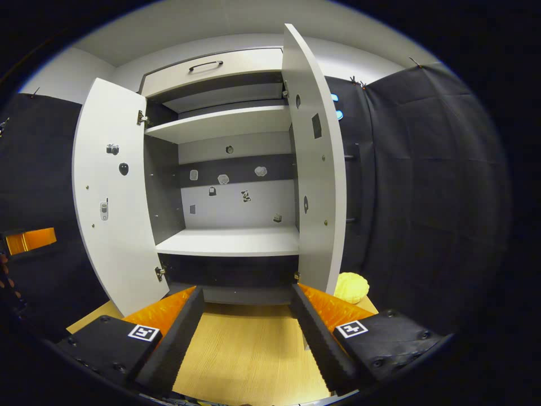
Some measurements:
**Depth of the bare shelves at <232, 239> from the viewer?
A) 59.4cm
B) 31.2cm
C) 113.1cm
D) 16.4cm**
A

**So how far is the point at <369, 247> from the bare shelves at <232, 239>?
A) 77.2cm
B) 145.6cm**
A

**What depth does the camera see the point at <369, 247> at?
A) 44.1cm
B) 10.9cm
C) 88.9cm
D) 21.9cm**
C

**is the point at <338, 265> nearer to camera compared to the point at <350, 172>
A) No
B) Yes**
B

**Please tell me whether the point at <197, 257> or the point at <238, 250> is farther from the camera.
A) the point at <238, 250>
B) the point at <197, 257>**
B

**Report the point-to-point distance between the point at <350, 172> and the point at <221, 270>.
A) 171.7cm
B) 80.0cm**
B

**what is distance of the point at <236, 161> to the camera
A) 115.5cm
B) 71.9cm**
B

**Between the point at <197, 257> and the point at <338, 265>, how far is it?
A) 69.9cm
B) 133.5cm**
A

